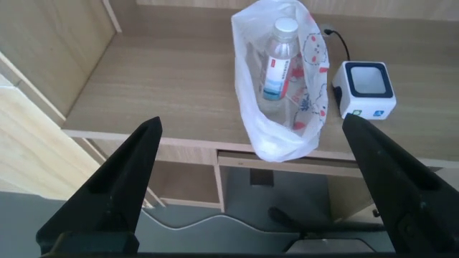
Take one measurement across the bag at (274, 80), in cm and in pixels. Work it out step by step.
Actual size ~ 17.6 cm
Edge pixels: (235, 83), (326, 77)
Size in the image = sqrt((326 - 235)**2 + (83 - 77)**2) = 91 px
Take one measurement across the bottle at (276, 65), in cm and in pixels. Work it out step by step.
Actual size ~ 4.6 cm
Edge pixels: (262, 62), (288, 68)
Size in the image = sqrt((288 - 262)**2 + (68 - 62)**2) = 27 px
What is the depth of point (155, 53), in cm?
60.9
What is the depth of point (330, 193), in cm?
109.5
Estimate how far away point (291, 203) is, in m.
1.092
